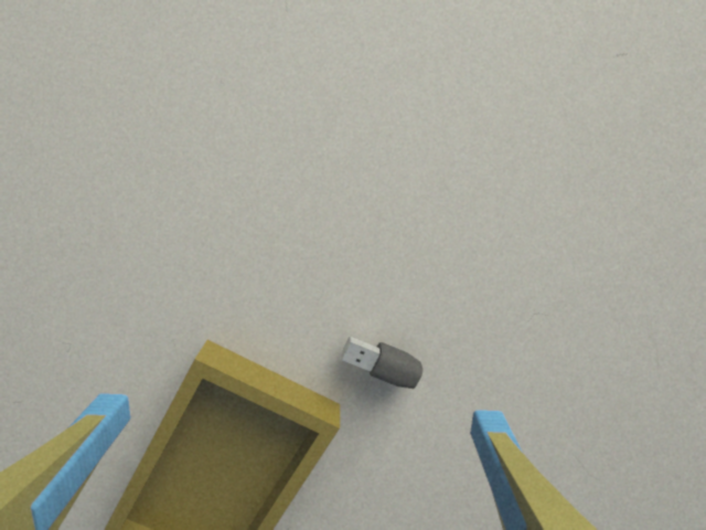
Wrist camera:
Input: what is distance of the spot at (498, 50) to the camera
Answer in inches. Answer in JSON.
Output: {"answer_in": 5.8}
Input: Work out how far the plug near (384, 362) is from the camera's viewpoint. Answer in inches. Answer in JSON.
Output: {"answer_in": 6.5}
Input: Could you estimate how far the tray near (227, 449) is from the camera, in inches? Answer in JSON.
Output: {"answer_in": 7.3}
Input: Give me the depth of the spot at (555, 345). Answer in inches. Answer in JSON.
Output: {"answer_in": 7.0}
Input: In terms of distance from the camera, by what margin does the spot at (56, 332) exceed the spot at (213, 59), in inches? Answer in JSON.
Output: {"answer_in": 1.0}
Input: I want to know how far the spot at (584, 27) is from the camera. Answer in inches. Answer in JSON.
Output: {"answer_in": 5.8}
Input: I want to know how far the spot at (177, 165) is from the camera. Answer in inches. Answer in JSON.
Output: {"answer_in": 6.2}
